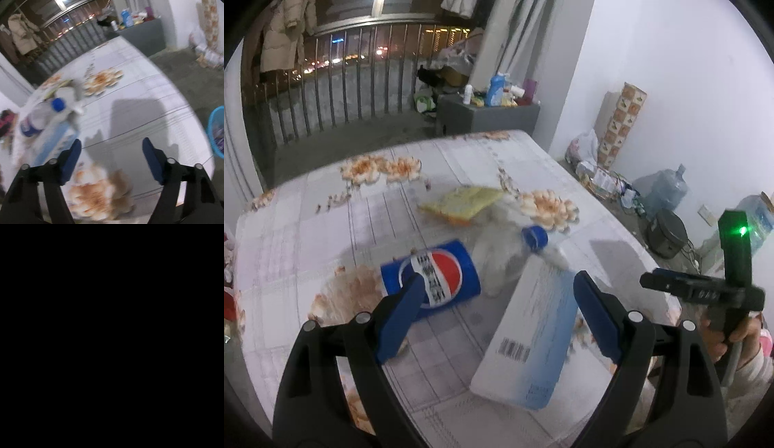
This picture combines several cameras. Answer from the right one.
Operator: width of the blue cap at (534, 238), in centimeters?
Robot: 2.7 cm.
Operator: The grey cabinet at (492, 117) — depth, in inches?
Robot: 40.3 in.
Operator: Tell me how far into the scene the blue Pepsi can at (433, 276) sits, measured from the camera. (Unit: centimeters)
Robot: 16.0 cm.
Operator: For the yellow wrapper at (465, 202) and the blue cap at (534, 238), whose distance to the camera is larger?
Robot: The yellow wrapper.
